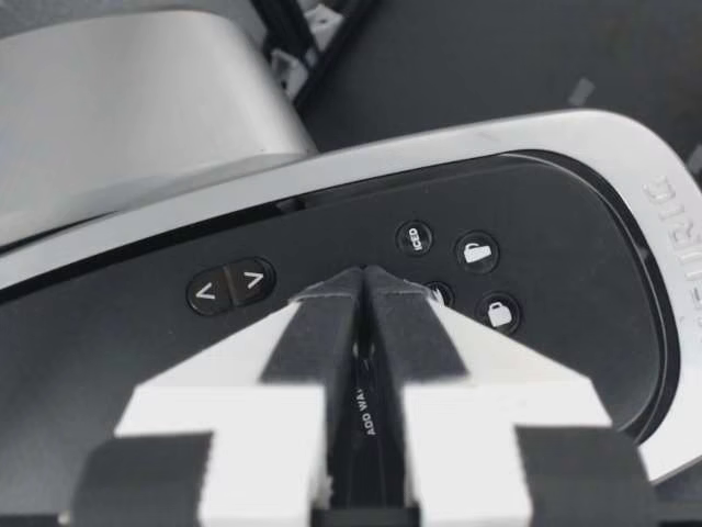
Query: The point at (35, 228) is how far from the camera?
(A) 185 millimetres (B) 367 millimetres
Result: A
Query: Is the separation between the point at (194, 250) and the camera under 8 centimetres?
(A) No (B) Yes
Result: A
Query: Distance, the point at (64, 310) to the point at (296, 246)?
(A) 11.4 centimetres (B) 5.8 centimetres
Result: B
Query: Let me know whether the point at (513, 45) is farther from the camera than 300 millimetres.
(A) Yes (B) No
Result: A
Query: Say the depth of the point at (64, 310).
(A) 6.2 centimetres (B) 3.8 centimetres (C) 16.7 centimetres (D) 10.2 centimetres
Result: C
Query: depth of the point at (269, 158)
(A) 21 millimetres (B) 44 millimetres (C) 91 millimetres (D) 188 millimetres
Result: D
